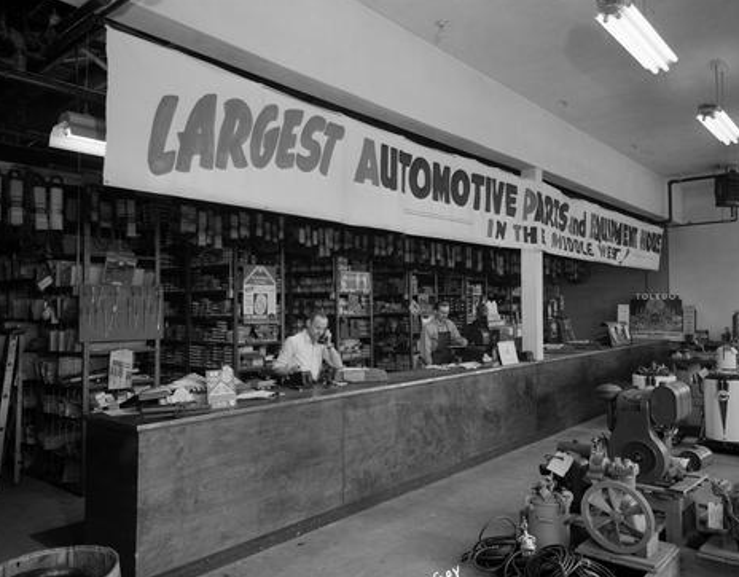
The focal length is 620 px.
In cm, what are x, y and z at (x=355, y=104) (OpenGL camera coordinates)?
(-10, 134, -448)

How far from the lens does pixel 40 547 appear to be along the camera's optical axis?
3797 mm

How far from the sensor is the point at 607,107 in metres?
6.88

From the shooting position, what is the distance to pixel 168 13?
310 cm

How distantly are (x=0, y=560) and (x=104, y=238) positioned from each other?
9.46 feet

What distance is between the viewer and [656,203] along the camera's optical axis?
34.1ft

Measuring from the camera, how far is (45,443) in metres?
5.12

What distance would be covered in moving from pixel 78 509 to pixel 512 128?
5180mm

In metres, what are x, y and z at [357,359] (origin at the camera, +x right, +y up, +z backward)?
(-0.17, -0.95, -8.21)

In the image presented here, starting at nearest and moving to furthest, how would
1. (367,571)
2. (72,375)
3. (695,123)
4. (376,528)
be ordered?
(367,571), (376,528), (72,375), (695,123)

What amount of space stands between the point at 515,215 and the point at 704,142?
160 inches

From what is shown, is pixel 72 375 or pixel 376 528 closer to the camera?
pixel 376 528

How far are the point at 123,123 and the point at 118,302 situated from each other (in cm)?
246

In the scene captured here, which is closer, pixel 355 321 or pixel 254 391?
pixel 254 391

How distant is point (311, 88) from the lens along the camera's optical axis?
13.6ft

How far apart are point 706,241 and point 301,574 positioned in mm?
10626

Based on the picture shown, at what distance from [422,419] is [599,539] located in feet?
6.26

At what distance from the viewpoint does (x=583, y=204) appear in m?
7.56

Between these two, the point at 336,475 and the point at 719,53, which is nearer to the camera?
the point at 336,475

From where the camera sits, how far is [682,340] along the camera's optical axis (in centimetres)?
1067

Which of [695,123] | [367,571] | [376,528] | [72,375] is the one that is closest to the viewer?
[367,571]

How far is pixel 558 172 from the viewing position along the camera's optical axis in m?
7.13

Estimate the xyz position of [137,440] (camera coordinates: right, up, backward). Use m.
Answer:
(-1.21, -0.79, -3.14)
